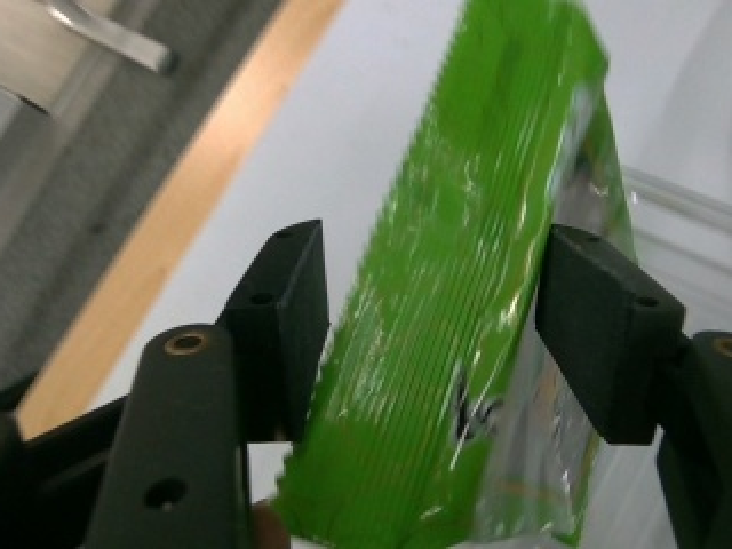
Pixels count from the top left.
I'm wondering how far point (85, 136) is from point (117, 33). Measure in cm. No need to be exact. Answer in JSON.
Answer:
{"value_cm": 29}
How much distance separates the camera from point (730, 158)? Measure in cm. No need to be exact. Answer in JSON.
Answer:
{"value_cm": 21}
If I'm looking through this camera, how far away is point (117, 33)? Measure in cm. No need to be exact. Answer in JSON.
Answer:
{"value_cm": 135}
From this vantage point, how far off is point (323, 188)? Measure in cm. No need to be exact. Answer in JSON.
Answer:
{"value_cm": 28}
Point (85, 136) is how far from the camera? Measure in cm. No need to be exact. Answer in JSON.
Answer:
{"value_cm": 135}
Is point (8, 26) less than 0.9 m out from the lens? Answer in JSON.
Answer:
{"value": false}
